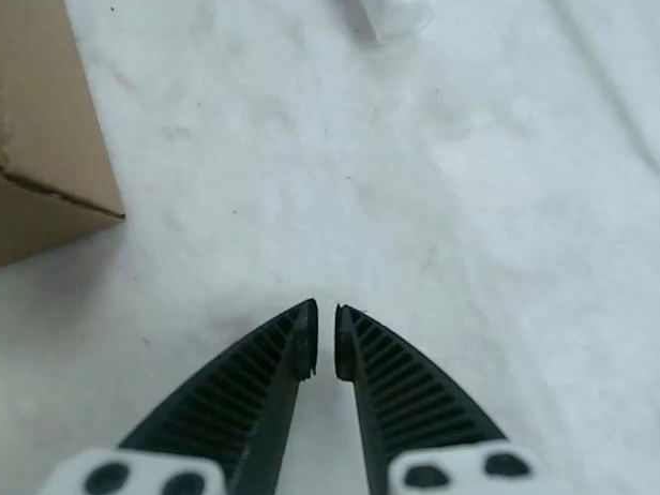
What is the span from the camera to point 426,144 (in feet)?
0.632

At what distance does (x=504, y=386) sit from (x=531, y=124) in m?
0.104

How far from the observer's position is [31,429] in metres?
0.169

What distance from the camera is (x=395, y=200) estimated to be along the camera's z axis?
186mm

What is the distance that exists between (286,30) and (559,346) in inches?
6.47

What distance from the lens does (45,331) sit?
0.175 m

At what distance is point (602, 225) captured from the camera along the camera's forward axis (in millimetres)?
189

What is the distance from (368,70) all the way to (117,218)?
0.109 metres

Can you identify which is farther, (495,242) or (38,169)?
(495,242)

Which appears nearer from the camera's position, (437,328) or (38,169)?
(38,169)

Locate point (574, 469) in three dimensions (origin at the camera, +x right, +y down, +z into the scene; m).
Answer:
(0.091, 0.082, 0.177)

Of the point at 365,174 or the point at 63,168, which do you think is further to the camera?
the point at 365,174

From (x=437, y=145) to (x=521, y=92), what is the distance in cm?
4.2

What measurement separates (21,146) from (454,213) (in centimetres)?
14.4

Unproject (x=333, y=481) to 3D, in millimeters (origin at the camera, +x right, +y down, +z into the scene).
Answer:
(1, 84, 175)

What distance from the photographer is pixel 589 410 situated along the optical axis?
0.589ft

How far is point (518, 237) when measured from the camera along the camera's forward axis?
18.9cm

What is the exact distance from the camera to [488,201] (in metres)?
0.191

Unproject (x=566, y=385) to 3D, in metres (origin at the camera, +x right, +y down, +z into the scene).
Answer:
(0.089, 0.052, 0.181)

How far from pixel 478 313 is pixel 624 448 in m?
0.073

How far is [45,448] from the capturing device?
16.8 centimetres
